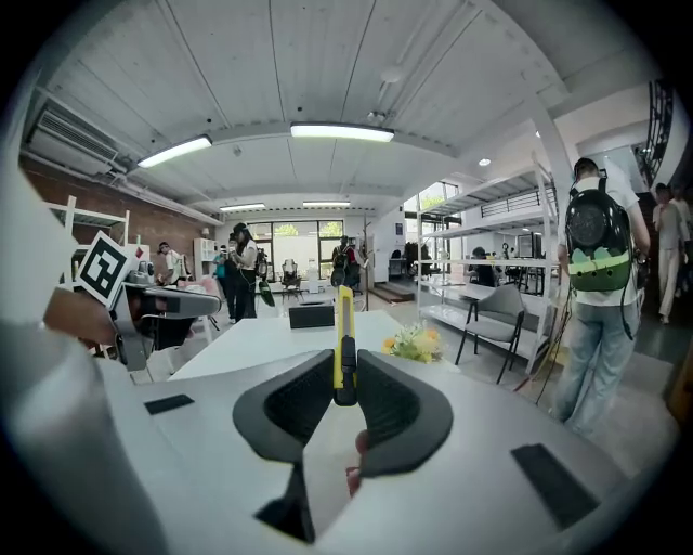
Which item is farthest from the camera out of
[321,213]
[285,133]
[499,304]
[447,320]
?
[321,213]

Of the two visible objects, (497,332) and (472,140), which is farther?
(472,140)

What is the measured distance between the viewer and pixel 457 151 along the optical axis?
200.7 centimetres

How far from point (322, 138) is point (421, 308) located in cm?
319.5

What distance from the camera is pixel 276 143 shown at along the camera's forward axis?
1.996 m

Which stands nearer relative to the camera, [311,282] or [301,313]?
[301,313]

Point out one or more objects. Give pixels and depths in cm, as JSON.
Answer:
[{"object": "utility knife", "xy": [344, 324], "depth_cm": 12.1}]

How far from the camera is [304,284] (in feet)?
17.165

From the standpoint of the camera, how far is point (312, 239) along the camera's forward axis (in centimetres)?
509.2

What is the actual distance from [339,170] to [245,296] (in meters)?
2.920

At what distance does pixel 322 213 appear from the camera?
5.010m

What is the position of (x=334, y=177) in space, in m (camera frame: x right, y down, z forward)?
(-0.312, -2.136, 3.302)

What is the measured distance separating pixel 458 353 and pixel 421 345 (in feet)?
4.880

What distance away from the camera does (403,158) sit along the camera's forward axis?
2582 millimetres

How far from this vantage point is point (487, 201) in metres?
1.774

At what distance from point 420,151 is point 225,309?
5124 mm

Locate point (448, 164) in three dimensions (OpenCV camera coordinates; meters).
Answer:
(1.775, -1.944, 2.313)

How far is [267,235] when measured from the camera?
15.878 feet
